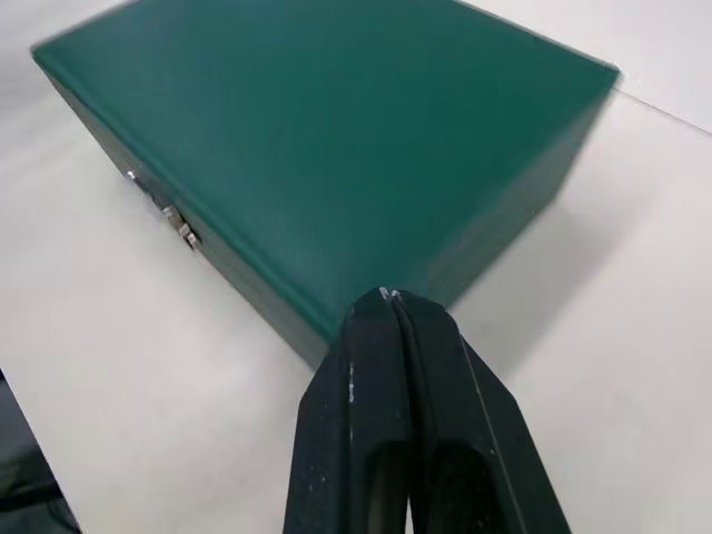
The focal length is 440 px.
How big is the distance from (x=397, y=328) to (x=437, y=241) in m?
0.06

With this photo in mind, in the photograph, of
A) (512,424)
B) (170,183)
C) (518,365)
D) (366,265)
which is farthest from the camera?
(518,365)

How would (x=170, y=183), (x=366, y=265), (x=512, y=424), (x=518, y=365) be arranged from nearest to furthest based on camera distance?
(x=512, y=424)
(x=366, y=265)
(x=170, y=183)
(x=518, y=365)

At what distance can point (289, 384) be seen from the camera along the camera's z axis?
0.20 m

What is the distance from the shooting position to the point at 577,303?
203 millimetres

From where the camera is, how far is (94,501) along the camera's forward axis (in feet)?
0.59

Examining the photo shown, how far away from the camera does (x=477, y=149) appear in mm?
148

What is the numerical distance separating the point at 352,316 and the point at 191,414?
0.15 m

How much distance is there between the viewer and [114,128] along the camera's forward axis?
17.5 cm

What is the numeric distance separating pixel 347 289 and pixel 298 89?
0.09 metres

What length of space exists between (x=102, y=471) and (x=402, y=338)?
179mm

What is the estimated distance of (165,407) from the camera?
0.20 m

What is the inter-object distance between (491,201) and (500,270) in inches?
3.09

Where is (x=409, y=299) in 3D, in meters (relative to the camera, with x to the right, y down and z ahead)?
(0.010, 0.007, 0.083)

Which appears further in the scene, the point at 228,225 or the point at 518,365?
the point at 518,365

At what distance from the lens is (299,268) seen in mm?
130

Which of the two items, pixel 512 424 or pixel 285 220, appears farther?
pixel 285 220

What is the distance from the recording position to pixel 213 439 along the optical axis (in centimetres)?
18.6

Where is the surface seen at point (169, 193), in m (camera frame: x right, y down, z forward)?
(-0.069, -0.026, 0.159)

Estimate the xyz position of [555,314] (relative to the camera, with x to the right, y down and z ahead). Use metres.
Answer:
(0.092, 0.023, 0.201)

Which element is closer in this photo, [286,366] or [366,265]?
[366,265]

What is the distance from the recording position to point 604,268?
0.21 metres

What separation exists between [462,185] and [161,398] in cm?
16.0
